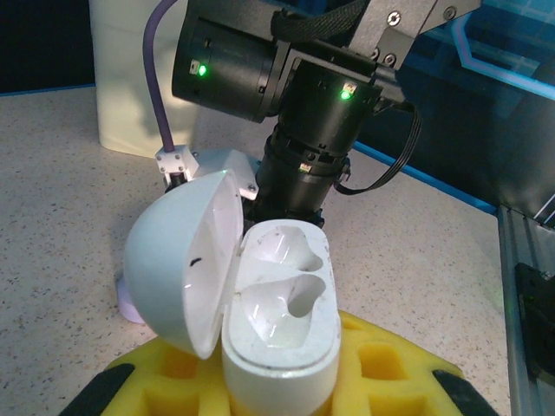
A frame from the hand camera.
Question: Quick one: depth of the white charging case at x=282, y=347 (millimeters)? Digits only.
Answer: 54

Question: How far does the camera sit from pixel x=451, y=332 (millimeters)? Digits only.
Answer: 339

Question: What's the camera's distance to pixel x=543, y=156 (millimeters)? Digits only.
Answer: 593

